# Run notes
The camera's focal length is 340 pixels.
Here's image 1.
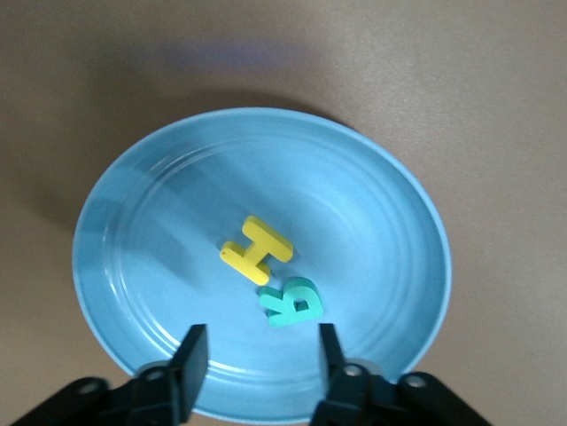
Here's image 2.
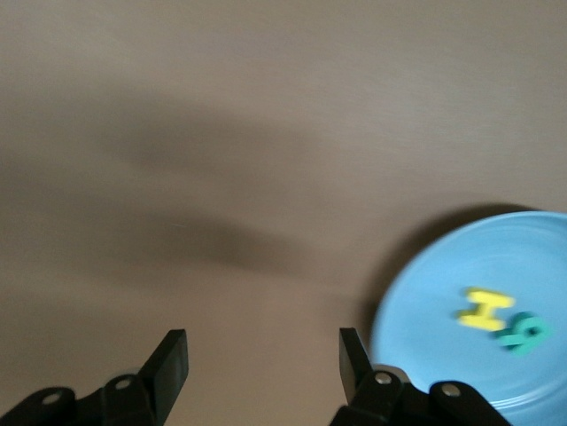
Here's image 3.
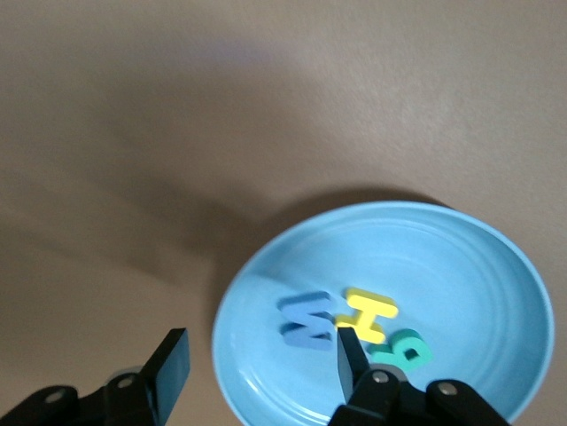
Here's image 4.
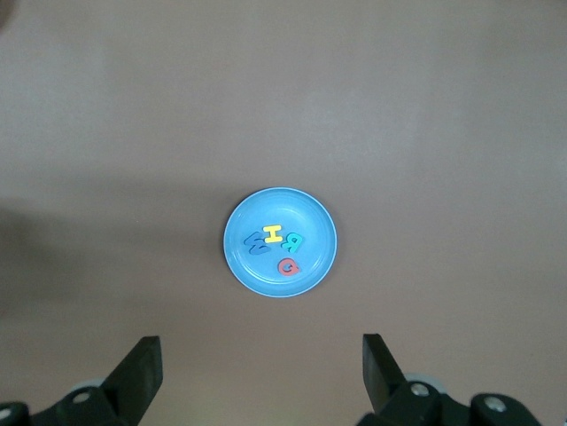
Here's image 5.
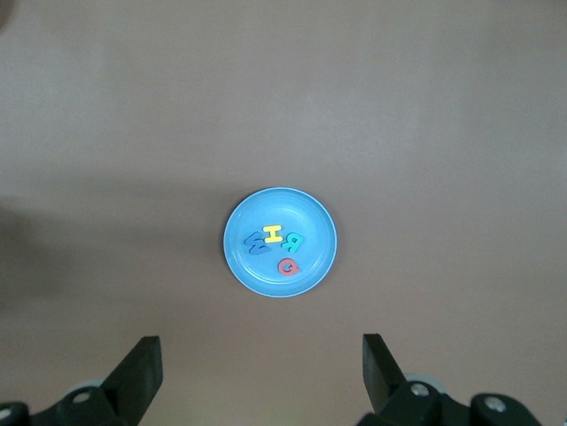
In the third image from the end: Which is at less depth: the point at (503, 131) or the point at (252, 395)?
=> point at (503, 131)
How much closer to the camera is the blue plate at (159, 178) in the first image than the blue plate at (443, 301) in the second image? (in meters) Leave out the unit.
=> 0.091
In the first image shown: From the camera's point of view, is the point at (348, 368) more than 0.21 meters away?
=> No
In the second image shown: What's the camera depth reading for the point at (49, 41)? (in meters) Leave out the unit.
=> 0.224
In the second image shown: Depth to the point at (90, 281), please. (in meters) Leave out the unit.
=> 0.269
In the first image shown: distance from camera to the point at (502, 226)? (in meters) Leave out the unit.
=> 0.187
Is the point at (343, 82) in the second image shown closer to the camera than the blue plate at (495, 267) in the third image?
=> No
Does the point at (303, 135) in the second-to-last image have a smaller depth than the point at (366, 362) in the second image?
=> No
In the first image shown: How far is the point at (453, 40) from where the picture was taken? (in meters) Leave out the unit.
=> 0.151
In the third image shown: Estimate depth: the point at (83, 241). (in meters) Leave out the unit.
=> 0.206
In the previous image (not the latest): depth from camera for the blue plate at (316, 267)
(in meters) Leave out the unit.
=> 0.619
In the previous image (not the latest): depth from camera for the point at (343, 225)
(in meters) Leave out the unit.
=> 0.617
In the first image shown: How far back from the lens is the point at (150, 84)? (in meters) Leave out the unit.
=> 0.160
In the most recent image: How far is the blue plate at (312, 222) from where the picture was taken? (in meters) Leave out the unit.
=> 0.609
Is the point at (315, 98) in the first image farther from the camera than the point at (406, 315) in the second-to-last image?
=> No
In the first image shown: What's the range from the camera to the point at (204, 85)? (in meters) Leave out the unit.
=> 0.160
